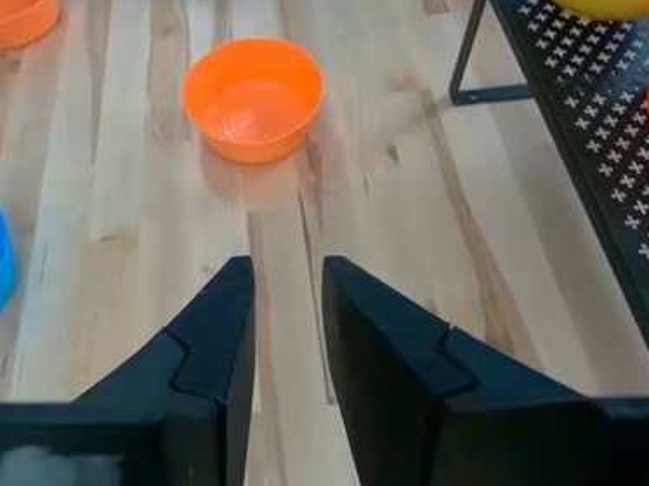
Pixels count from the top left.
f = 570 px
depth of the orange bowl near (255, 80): 51.9 centimeters
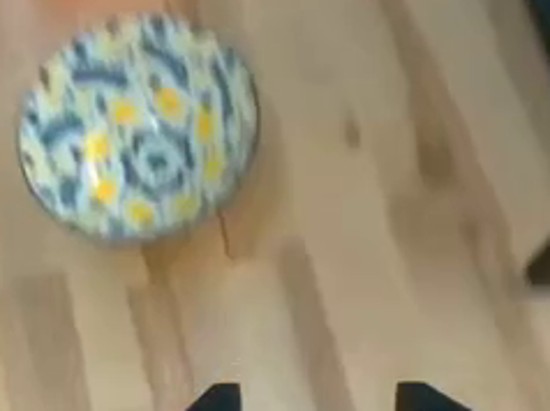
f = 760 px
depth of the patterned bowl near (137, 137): 41.5 centimeters
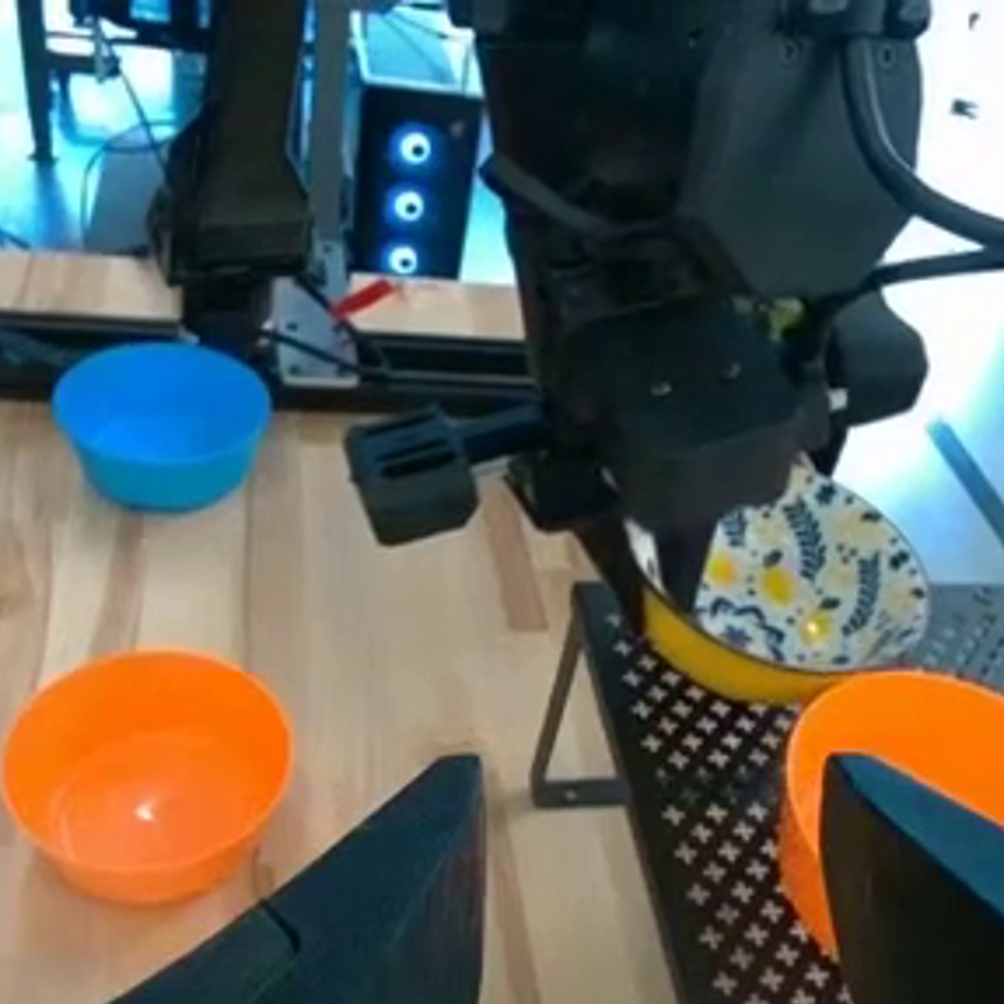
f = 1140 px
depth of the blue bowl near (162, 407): 69.5 centimeters
